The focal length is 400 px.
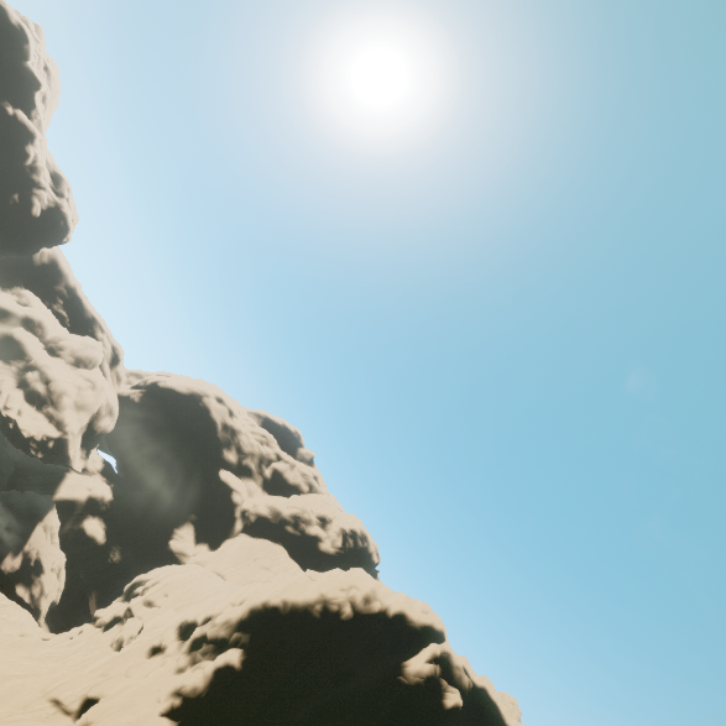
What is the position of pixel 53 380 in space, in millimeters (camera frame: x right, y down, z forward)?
(-56497, 3271, 71153)

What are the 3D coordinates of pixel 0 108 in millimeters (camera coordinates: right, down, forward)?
(-45949, -32135, 50254)

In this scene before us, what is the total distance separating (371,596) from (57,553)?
209ft

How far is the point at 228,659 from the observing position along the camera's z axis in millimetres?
26608

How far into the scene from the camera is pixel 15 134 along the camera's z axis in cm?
5251

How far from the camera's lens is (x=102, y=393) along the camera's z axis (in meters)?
78.6

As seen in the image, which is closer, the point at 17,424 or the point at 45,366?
the point at 17,424

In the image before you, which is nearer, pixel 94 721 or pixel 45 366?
pixel 94 721

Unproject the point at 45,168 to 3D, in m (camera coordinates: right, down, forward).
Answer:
(-47.11, -28.60, 58.58)

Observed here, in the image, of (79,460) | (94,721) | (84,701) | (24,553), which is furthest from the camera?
(79,460)

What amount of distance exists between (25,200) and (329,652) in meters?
68.4

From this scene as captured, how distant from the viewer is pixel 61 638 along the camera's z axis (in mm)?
40639

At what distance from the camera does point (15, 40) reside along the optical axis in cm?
4942

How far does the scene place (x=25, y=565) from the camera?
57.6 meters

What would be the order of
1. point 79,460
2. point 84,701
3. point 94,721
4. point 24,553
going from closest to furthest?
point 94,721, point 84,701, point 24,553, point 79,460

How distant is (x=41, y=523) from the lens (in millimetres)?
62813

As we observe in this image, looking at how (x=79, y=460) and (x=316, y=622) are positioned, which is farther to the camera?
(x=79, y=460)

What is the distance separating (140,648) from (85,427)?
5548 centimetres

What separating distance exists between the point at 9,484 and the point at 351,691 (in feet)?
280

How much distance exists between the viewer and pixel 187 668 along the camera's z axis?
92.3 ft

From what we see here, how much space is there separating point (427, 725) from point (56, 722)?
76.3 ft

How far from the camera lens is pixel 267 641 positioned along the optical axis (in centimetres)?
2760

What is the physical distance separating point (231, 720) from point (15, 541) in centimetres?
5378
